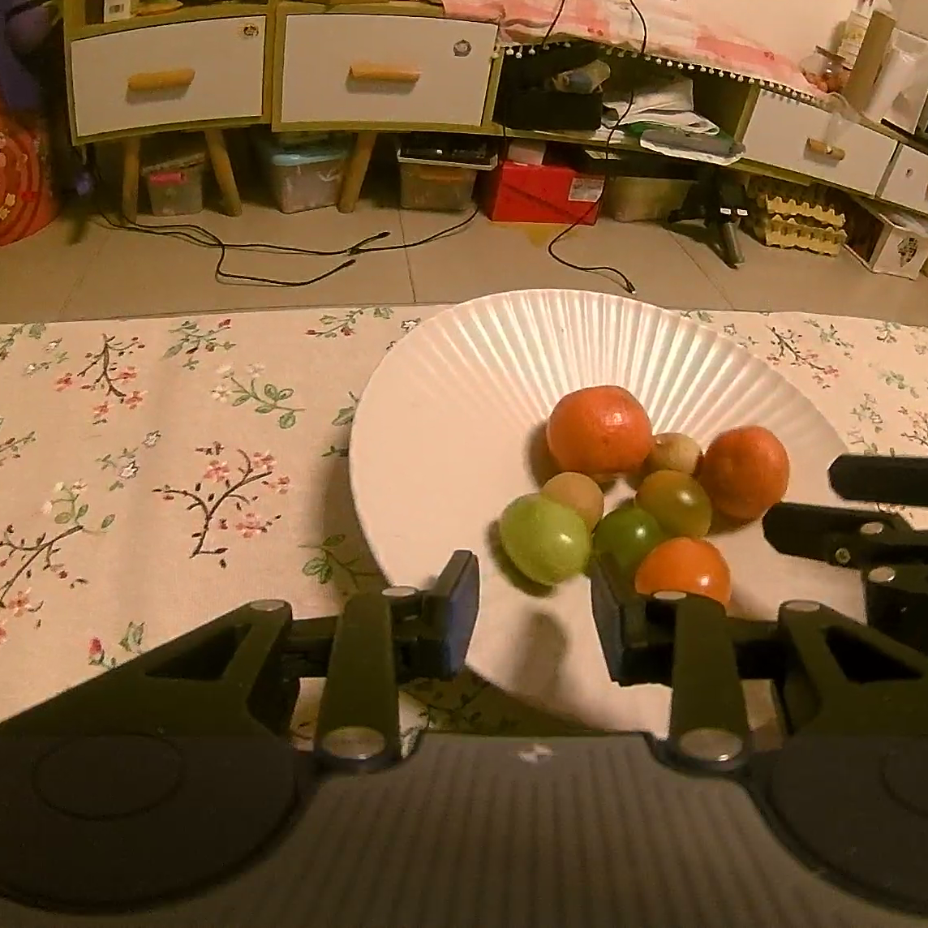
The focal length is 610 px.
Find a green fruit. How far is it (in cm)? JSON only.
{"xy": [672, 497], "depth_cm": 22.4}
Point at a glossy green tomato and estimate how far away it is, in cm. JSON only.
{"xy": [545, 538], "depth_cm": 19.1}
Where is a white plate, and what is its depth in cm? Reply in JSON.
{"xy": [446, 435], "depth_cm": 22.7}
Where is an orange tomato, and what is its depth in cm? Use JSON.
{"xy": [685, 563], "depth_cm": 18.3}
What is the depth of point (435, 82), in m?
0.904
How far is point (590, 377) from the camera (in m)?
0.278
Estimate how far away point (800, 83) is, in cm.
106.5
